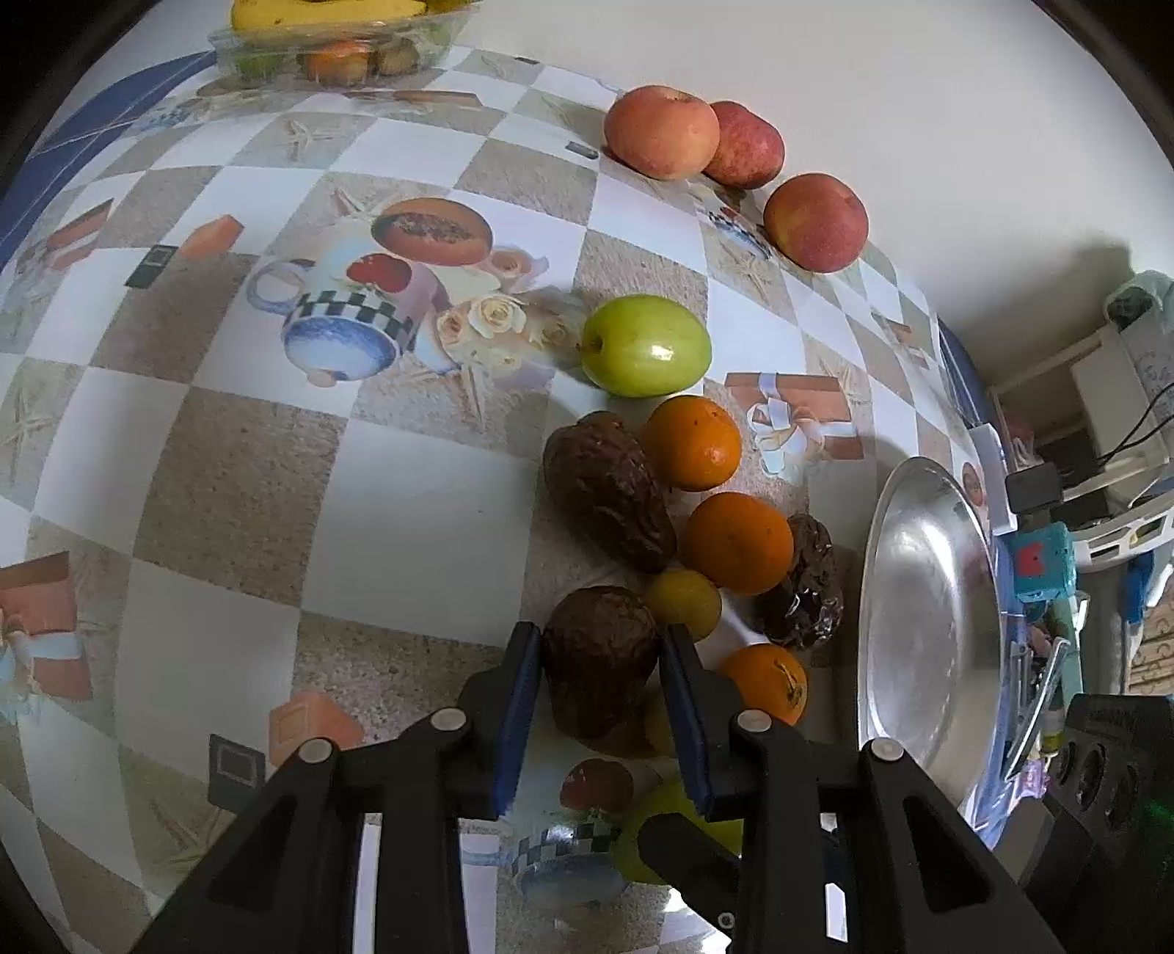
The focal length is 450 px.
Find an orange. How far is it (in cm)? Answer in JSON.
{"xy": [735, 541], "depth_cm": 14.0}
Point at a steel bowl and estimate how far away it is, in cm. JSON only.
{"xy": [931, 634], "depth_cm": 23.6}
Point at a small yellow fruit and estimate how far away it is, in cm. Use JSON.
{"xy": [682, 597], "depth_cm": 13.8}
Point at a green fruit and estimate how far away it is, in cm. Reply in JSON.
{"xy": [646, 346], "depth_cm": 14.2}
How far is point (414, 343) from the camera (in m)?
0.142
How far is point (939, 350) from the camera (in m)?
0.373
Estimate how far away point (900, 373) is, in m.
0.279
